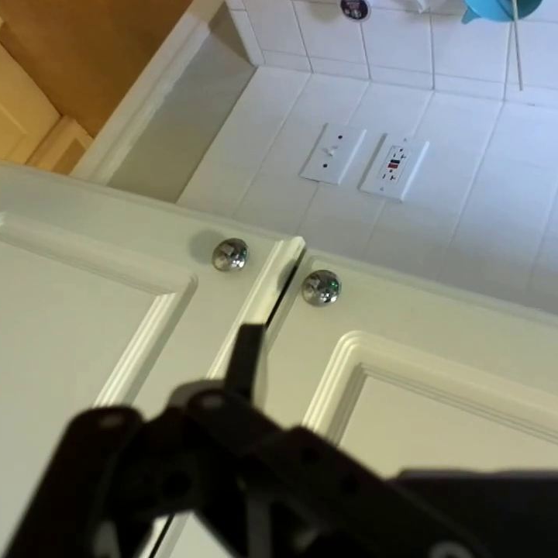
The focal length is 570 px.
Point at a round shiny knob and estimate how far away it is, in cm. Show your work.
Position in the image: (320, 287)
Edge pixels: (301, 288), (341, 288)
Size in pixels = 341 − 301 = 40 px
Physical size ≈ 3.0 cm
Depth = focal length × physical size / size in pixels = 570 × 3.0 / 40 = 42.8 cm
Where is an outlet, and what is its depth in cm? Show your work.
Position in the image: (399, 157)
Edge pixels: (376, 157), (414, 175)
Size in pixels = √((414 − 376)² + (175 − 157)²) = 42 px
Physical size ≈ 6.6 cm
Depth = focal length × physical size / size in pixels = 570 × 6.6 / 42 = 89.6 cm
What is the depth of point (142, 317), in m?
0.447
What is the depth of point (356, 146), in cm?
88.4
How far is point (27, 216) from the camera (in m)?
0.544
